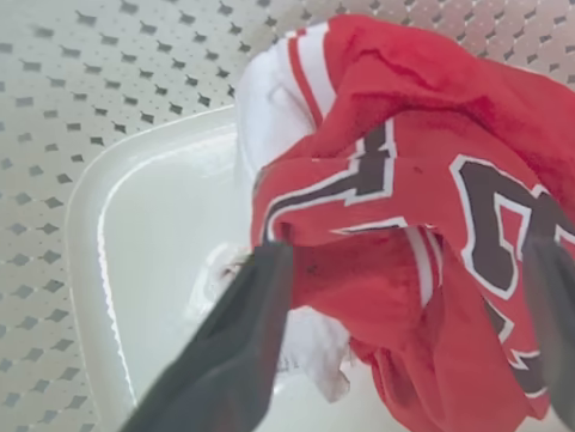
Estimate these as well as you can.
The estimated depth of the spot at <330, 129> from the camera is 20.1 centimetres.
The depth at the jersey at <428, 202> is 16.4 centimetres.
Seen from the camera, the spot at <123, 389> lies at a depth of 29.0 centimetres.
The spot at <133, 166> sits 29.9 centimetres from the camera.
Of the spot at <433, 172> and the spot at <139, 150>, the more remote from the camera is the spot at <139, 150>.
The distance from the spot at <139, 150> to the jersey at <428, 202> is 17.2 centimetres.
When the spot at <213, 168> and the spot at <473, 40> are compared by distance to the camera, the closer is the spot at <473, 40>.
A straight line from the spot at <330, 129> to the spot at <213, 168> would be 11.1 centimetres long.
